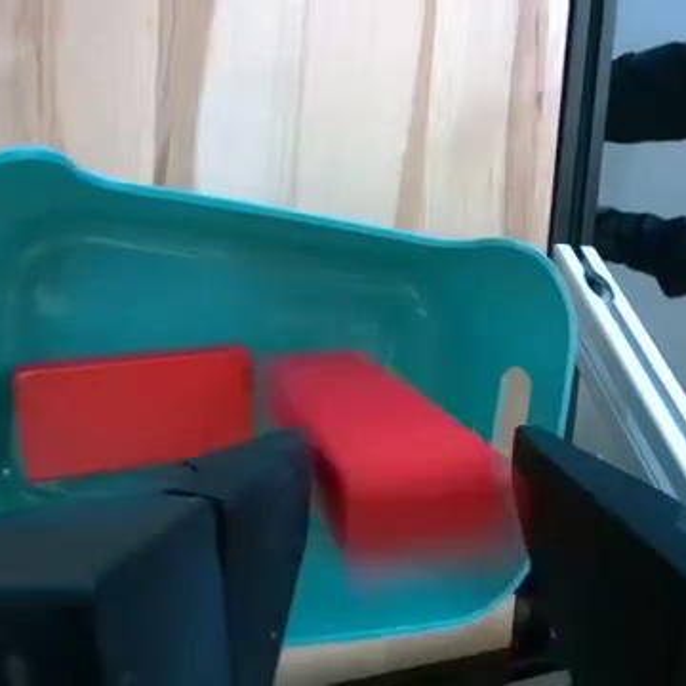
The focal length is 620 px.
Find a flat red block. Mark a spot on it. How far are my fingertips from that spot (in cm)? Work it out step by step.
Where the fingertips would meet: pixel (414, 457), depth ~ 11.0 cm
Flat red block: pixel (132, 412), depth ~ 16.9 cm
Forward = object depth - fingertip depth = 16.9 - 11.0 = 5.9 cm
Right of the fingertips ~ -7.2 cm
Down from the fingertips ~ -0.2 cm
Total distance = sqrt(forward**2 + right**2 + down**2) = sqrt(5.9**2 + (-7.2)**2 + (-0.2)**2) = 9.3 cm
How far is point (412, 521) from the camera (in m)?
0.10
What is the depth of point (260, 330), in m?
0.20
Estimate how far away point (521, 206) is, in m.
0.24
